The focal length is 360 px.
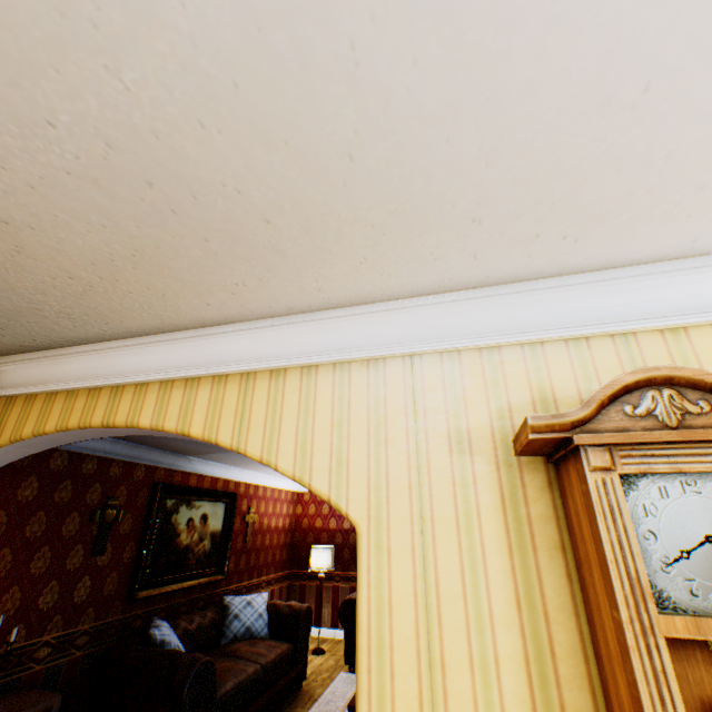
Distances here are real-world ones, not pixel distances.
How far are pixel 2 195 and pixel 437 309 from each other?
1507 mm

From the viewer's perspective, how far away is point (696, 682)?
0.86 meters

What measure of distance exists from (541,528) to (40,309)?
2283 mm

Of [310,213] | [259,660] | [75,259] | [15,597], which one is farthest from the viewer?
[259,660]

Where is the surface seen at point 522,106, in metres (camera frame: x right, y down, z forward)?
(0.39, -0.58, 0.83)

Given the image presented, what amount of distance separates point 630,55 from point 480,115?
0.30 meters

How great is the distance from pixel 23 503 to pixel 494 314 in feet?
15.1

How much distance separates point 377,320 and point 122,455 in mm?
4437

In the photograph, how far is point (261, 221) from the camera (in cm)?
116

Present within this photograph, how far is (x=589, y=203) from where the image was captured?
1.07 meters

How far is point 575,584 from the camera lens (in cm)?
110

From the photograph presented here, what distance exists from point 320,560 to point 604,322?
754 cm

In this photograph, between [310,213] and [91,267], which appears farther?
[91,267]

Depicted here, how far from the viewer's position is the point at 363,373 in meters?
1.60

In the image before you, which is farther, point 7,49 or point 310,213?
point 310,213

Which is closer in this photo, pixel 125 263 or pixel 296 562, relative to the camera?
pixel 125 263

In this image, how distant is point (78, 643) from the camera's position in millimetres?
3812

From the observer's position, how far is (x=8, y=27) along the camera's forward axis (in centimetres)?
70

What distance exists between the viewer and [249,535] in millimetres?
6953

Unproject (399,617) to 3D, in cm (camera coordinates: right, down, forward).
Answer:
(15, 88, 119)

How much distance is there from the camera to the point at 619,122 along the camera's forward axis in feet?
2.82

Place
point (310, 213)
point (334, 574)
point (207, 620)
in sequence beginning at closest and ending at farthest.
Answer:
1. point (310, 213)
2. point (207, 620)
3. point (334, 574)

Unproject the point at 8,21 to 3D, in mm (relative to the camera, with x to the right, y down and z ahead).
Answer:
(-678, -652, 694)
